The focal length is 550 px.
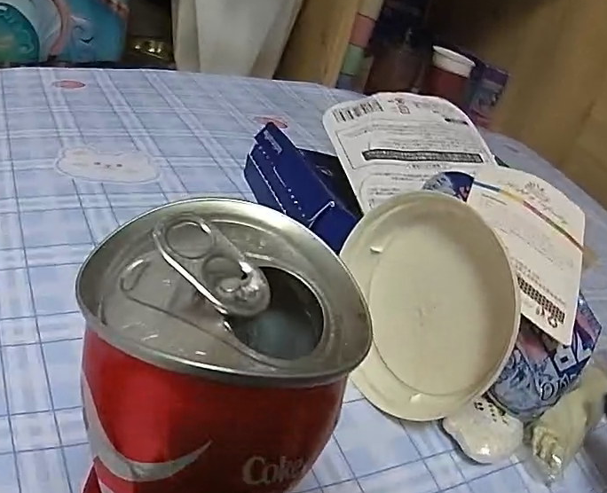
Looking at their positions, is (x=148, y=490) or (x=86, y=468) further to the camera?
(x=86, y=468)

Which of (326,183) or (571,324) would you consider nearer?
(571,324)

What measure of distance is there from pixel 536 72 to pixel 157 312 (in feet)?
3.102

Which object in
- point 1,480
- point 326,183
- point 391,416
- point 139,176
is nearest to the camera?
point 1,480

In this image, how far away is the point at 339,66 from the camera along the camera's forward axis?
2.125 ft

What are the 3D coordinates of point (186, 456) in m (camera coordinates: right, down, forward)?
(-0.017, 0.032, 0.078)

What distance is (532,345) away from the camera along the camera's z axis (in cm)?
21.9

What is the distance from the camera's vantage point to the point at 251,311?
0.085 m

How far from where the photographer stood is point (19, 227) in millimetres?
252

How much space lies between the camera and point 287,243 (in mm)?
101

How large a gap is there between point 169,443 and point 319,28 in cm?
64.6

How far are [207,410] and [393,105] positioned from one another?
12.21 inches

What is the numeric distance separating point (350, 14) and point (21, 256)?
51.2 cm

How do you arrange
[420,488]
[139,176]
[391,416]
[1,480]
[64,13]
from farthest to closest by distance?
[64,13]
[139,176]
[391,416]
[420,488]
[1,480]

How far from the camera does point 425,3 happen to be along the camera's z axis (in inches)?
38.18

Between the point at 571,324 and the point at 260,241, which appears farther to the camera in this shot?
the point at 571,324

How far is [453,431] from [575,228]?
0.453 feet

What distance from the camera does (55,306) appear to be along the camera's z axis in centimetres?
21.4

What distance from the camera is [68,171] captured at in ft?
1.026

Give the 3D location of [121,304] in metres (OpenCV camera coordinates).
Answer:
(-0.028, 0.009, 0.082)

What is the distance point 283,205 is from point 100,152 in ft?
0.438

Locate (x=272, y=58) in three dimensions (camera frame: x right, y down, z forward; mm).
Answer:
(-27, -233, 650)

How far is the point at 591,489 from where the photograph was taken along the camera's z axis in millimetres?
236
